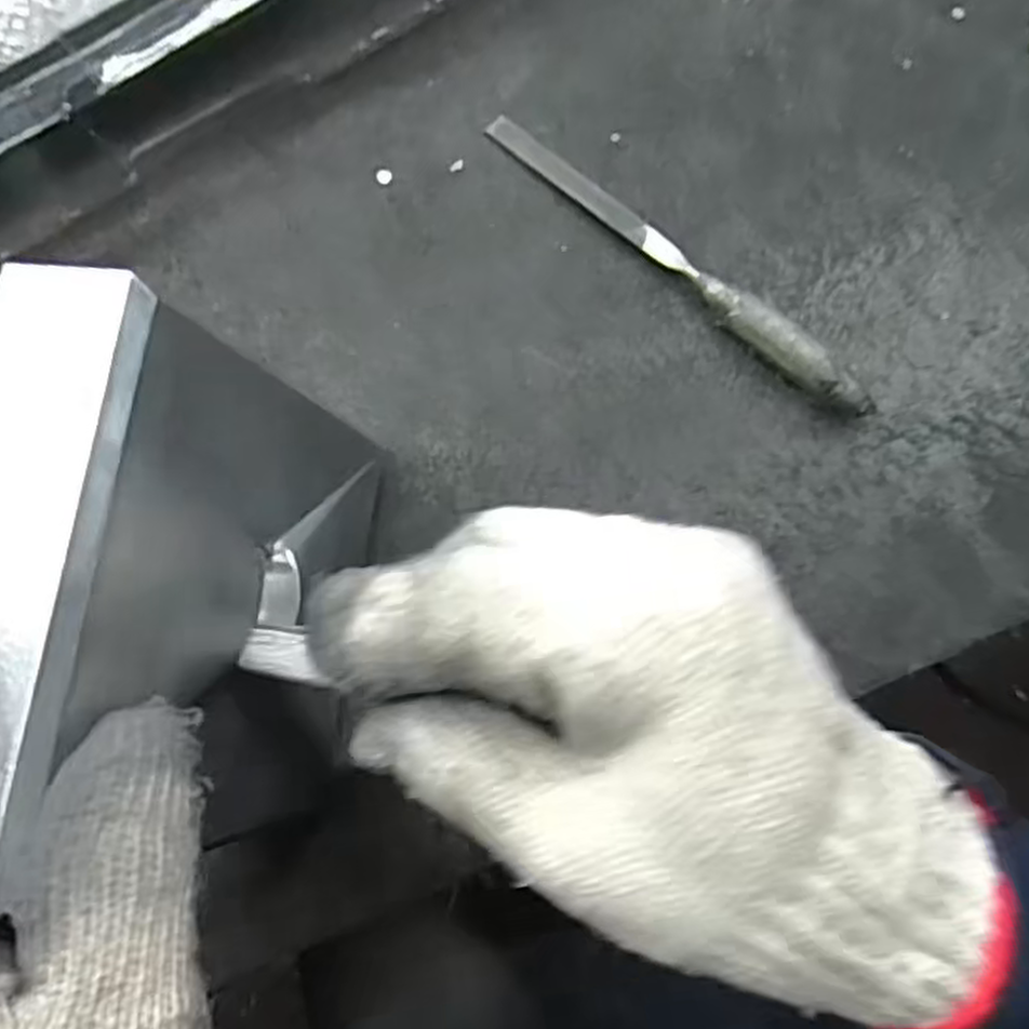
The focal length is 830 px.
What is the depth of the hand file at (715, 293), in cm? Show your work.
Edge pixels: (500, 116), (868, 413)
Real span: about 17.5 cm
Span in pixels = sqrt((868 - 500)^2 + (413 - 116)^2) = 473 px
Distance from the camera = focal length * real span / span in pixels = 830 * 17.5 / 473 = 30.7 cm
